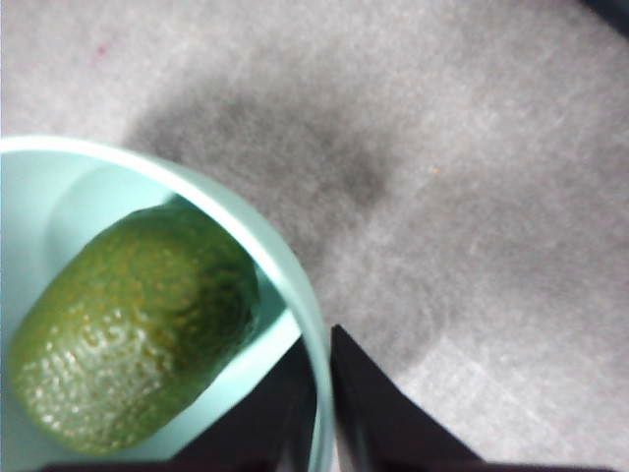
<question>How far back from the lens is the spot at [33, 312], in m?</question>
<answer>The spot at [33, 312] sits about 0.117 meters away.</answer>
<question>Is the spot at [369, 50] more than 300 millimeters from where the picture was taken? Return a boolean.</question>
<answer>false</answer>
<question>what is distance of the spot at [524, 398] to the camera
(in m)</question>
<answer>About 0.145 meters.</answer>
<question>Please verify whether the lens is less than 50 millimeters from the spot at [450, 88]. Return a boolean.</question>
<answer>false</answer>
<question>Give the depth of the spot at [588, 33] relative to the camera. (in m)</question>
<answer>Estimated at 0.115 meters.</answer>
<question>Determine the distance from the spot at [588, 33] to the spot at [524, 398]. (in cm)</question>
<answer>Approximately 11.0 centimeters.</answer>
